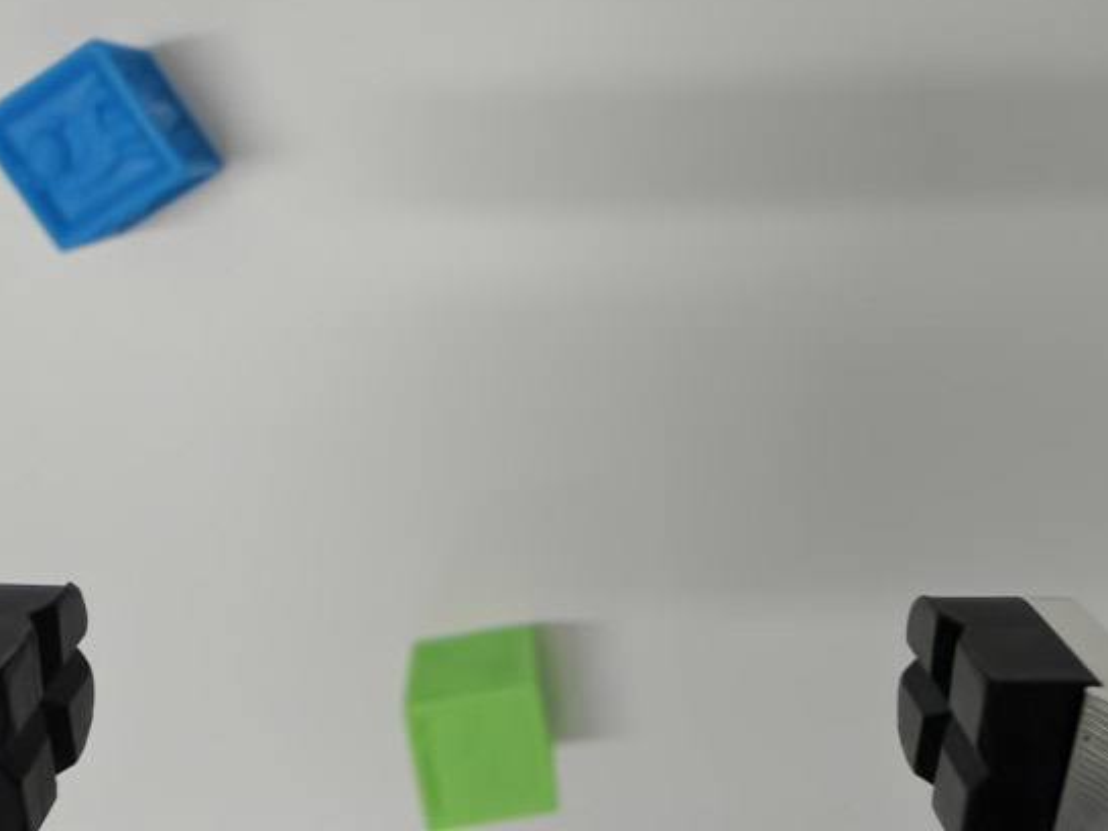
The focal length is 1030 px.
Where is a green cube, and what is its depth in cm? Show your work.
Position in the image: (476, 714)
Edge pixels: (408, 737), (545, 719)
Apparent span = √((545 - 408)² + (737 - 719)²) = 138 px
Physical span ≈ 5.3 cm
Distance = focal length × physical span / apparent span = 1030 × 5.3 / 138 = 39.6 cm
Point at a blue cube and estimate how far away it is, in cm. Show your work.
Position in the image: (98, 141)
Edge pixels: (23, 194), (173, 93)
Apparent span = √((173 - 23)² + (194 - 93)²) = 181 px
Physical span ≈ 6.6 cm
Distance = focal length × physical span / apparent span = 1030 × 6.6 / 181 = 37.6 cm
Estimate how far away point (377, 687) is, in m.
0.450
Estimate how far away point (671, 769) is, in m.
0.459
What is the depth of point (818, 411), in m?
0.429
